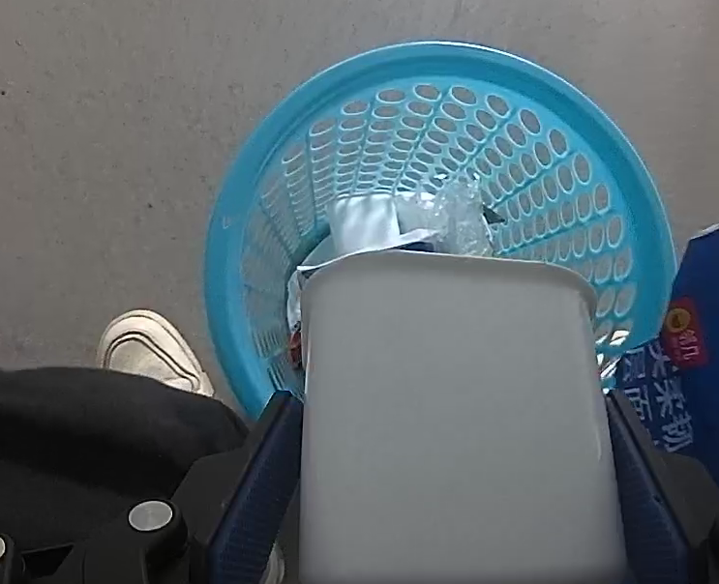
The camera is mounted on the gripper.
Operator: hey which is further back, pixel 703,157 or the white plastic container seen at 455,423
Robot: pixel 703,157
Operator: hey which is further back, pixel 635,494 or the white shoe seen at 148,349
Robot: the white shoe seen at 148,349
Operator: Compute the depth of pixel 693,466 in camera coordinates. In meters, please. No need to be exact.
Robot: about 0.09m
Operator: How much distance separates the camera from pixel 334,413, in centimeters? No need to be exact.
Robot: about 10cm
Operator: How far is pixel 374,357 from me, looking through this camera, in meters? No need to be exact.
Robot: about 0.10m
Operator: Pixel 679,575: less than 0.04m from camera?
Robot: nope
